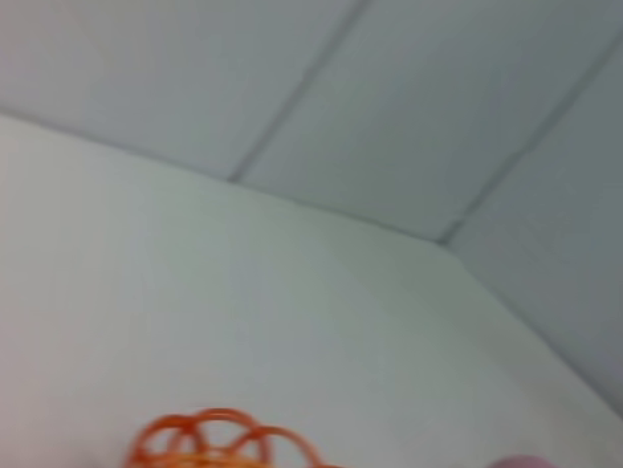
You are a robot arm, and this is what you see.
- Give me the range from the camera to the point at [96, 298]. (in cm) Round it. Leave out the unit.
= 36
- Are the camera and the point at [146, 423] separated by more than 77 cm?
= No.
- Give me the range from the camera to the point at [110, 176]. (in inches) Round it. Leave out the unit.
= 19
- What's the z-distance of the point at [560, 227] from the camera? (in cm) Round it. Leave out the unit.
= 86
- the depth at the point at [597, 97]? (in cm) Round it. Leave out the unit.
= 84
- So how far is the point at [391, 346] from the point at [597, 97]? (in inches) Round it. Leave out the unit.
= 17
